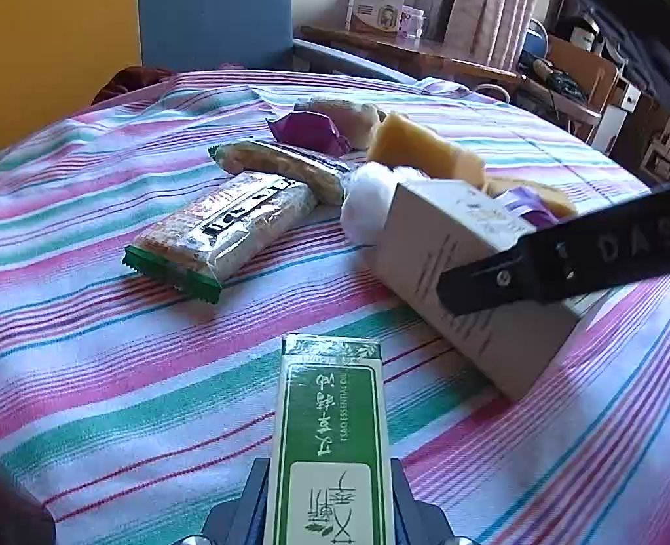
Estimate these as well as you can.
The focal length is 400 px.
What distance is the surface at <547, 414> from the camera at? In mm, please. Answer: 150 mm
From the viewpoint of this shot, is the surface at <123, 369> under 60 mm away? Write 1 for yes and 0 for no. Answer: 0
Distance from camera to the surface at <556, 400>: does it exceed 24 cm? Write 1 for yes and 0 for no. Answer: 0
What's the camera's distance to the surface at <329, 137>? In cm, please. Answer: 28 cm
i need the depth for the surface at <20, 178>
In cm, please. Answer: 25 cm
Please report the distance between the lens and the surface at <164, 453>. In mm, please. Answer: 115 mm
